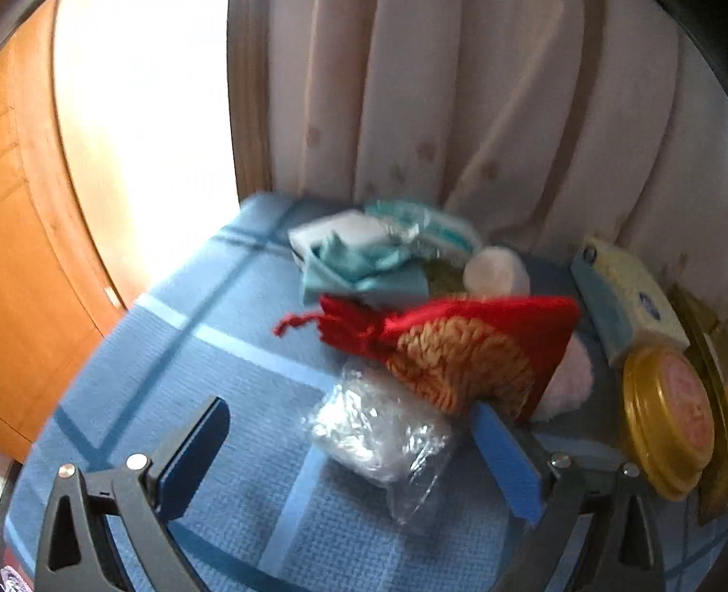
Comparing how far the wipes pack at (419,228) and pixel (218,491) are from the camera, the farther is the wipes pack at (419,228).
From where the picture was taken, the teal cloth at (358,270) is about 5.6 inches away.
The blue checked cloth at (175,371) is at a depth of 5.4 inches.
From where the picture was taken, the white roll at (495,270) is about 5.4 inches away.
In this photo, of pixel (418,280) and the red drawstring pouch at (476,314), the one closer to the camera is the red drawstring pouch at (476,314).
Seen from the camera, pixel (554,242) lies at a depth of 10.2 inches.
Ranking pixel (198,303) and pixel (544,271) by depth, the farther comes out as pixel (544,271).
